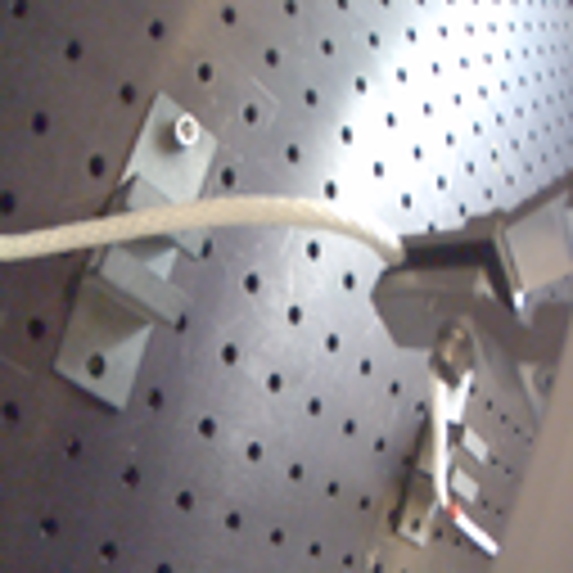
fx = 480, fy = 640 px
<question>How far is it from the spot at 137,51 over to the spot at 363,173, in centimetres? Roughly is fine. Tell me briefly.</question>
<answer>Approximately 12 centimeters.</answer>
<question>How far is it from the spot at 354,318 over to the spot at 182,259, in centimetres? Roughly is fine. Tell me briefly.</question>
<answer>Approximately 9 centimeters.</answer>
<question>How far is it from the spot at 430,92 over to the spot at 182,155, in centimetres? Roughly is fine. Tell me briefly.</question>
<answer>Approximately 16 centimeters.</answer>
